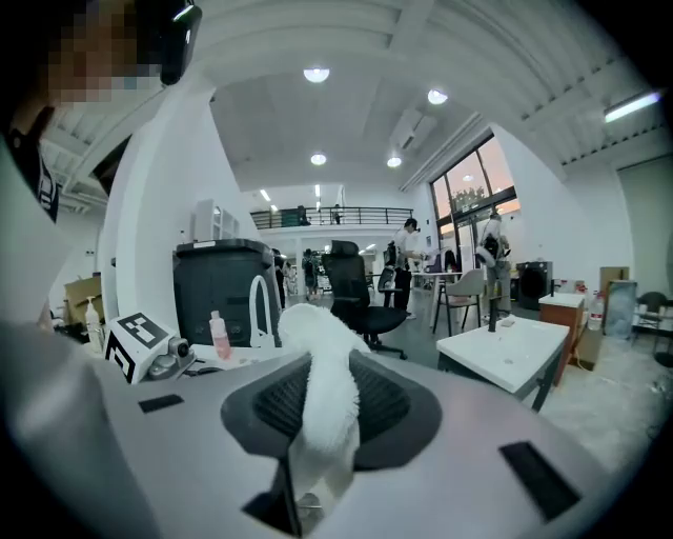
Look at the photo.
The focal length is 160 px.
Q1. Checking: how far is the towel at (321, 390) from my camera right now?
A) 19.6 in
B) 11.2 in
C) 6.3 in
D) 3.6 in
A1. D

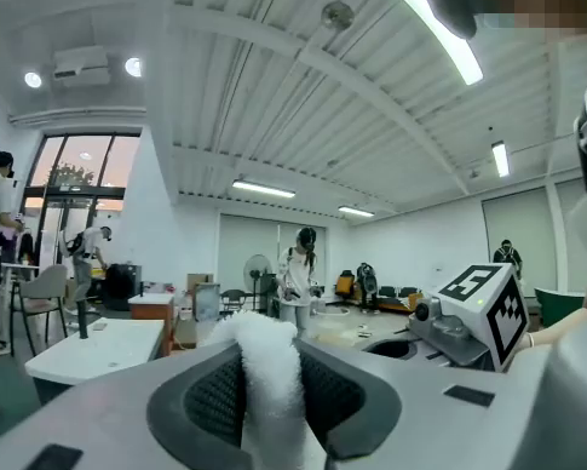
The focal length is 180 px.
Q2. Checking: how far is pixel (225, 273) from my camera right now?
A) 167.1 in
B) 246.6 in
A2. A

